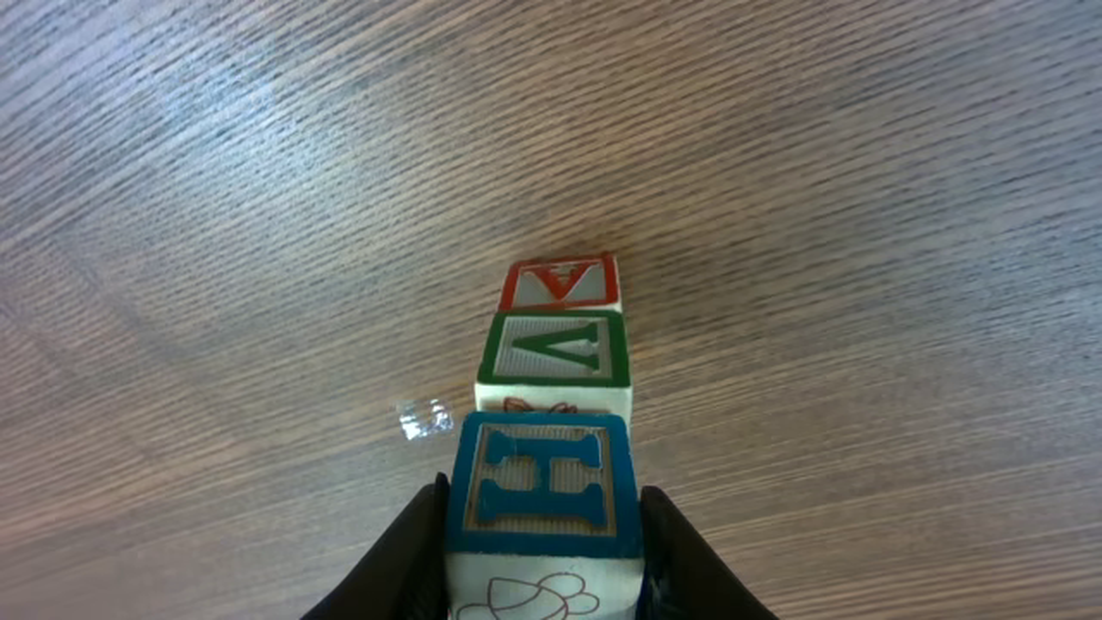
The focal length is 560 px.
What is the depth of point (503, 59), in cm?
13.6
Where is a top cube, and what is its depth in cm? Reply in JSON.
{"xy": [572, 283], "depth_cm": 13.9}
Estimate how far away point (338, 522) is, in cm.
21.9
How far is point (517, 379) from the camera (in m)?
0.106
